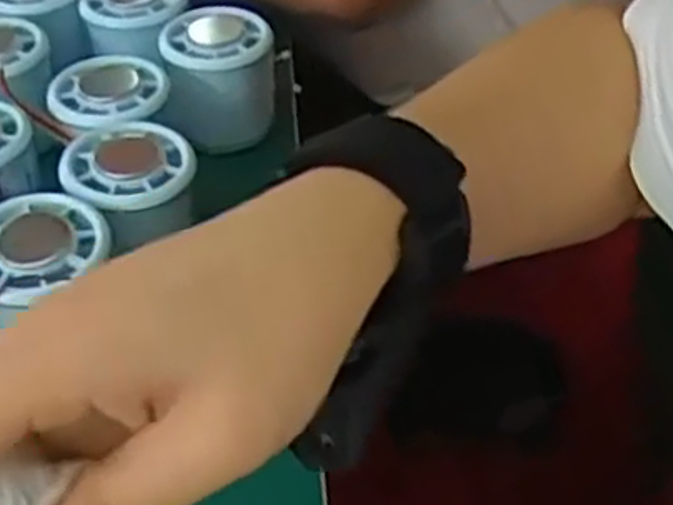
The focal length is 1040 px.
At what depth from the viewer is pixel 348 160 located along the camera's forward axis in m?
0.283

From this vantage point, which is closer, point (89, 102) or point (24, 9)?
point (89, 102)

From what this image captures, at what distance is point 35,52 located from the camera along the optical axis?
20.61 inches

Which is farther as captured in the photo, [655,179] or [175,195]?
[175,195]

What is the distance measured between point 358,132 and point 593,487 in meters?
0.870

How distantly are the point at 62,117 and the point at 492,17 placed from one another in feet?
1.034

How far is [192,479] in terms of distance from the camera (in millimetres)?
251

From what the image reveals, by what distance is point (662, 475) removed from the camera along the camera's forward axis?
1075mm

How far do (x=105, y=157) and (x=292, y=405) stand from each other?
22.2 cm

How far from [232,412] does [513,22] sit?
1.652ft

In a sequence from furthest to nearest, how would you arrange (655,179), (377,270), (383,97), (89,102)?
(383,97), (89,102), (655,179), (377,270)

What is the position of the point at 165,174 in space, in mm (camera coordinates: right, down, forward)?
(-73, -33, 440)

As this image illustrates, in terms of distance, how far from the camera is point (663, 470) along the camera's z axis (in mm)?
1075

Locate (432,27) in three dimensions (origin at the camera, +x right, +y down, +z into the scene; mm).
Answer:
(61, -144, 661)

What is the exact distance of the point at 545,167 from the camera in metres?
0.355

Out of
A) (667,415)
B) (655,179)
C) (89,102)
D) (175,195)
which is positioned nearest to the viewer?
(655,179)

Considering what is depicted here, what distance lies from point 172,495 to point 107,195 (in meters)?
0.203

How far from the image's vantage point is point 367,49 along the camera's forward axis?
2.181ft

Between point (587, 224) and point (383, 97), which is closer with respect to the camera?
point (587, 224)

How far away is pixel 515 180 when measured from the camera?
13.75 inches

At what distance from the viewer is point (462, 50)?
69.7 cm

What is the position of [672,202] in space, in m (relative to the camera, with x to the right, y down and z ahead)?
(0.121, -0.018, 0.376)
